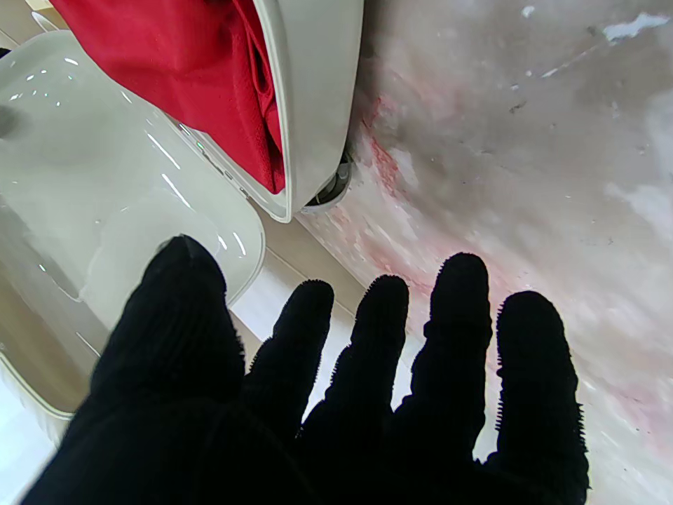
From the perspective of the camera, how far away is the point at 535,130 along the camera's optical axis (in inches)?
6.02

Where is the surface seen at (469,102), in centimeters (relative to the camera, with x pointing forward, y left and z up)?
(16.6, -5.5, 6.2)

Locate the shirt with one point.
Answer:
(196,64)

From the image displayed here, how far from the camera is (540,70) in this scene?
5.37 inches

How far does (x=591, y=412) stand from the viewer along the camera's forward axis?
0.835 feet

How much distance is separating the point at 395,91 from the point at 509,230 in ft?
0.291

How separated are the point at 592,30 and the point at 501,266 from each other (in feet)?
0.430

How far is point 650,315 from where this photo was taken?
17.2 cm

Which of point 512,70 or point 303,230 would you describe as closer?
point 512,70

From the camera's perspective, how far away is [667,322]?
0.168 m

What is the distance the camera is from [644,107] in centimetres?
12.2

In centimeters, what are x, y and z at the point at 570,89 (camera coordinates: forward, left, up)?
(13.4, -7.6, 5.3)

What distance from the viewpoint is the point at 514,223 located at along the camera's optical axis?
0.638 ft

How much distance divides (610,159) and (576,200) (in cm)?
2.4

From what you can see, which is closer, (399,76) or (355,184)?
(399,76)

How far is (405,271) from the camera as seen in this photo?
327mm

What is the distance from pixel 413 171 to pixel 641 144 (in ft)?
0.358

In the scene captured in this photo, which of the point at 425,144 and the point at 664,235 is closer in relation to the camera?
the point at 664,235
